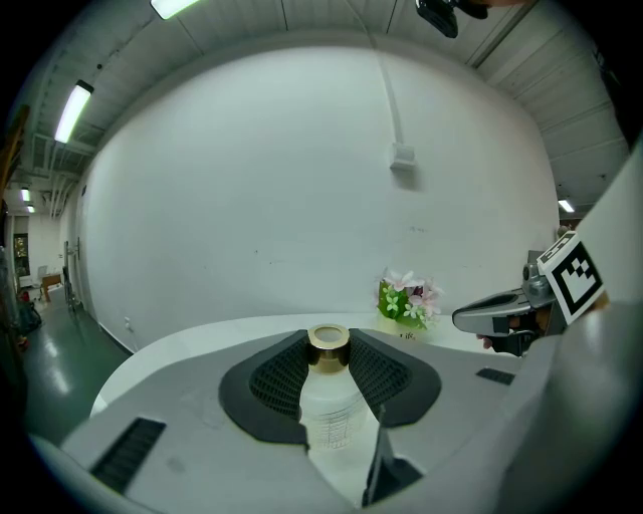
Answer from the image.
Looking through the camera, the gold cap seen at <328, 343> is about 4 in away.
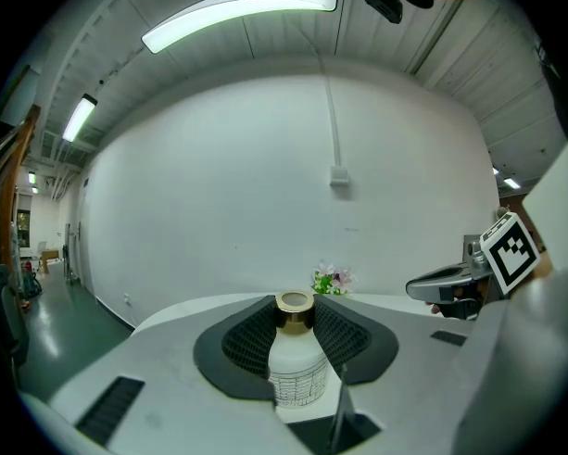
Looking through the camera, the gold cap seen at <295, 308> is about 4 in away.
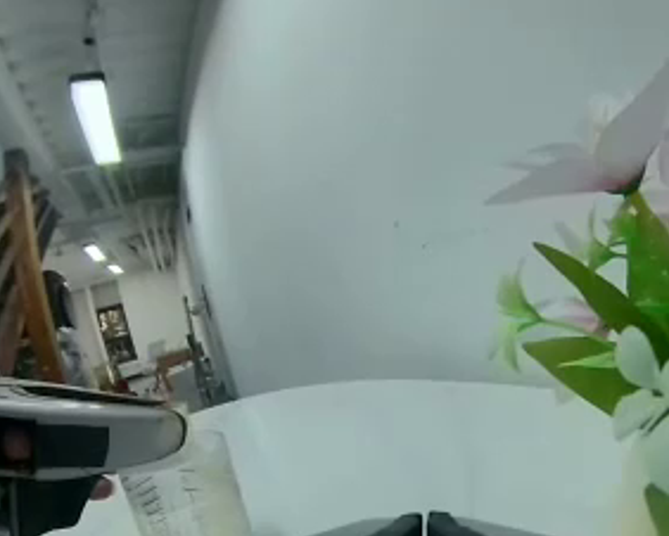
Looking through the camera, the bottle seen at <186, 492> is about 6 in away.
